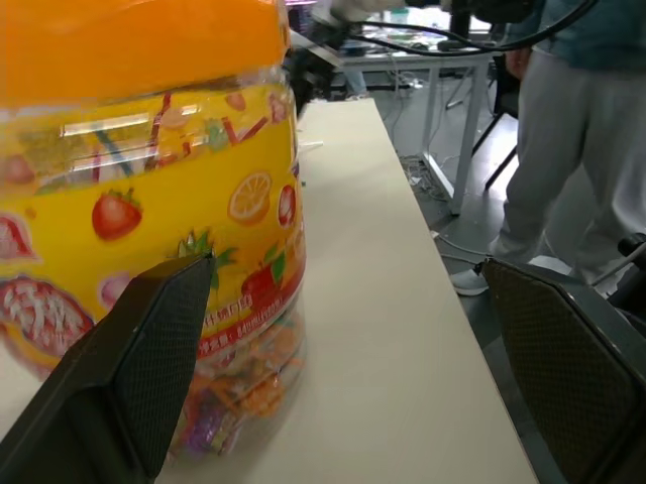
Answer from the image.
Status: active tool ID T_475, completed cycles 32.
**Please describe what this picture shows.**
A clear plastic container with an orange lid and a yellow fruit-patterned label stands on a pale tabletop between two dark gripper fingers, with a person in light grey trousers and other tables in the background.

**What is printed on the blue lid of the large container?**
The lid of the container is orange, not blue.

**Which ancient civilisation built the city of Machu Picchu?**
The Inca civilisation

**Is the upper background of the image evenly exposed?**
No, parts of the upper background are very bright and appear overexposed.

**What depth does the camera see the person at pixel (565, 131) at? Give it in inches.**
35.9

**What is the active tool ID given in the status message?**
T_475

